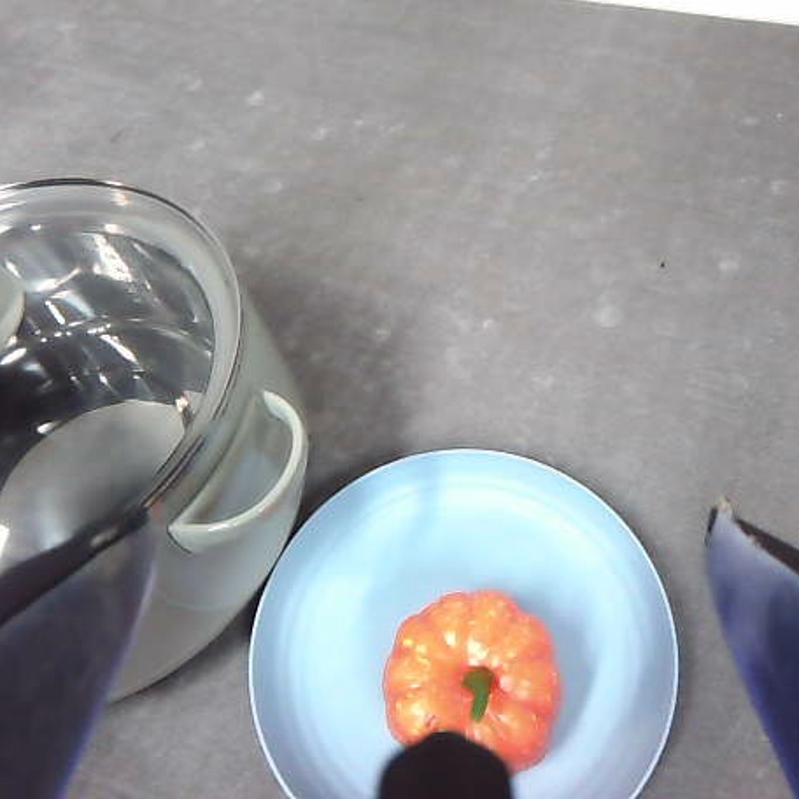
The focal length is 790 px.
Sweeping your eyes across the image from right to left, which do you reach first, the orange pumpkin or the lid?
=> the orange pumpkin
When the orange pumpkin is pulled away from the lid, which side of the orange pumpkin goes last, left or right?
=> left
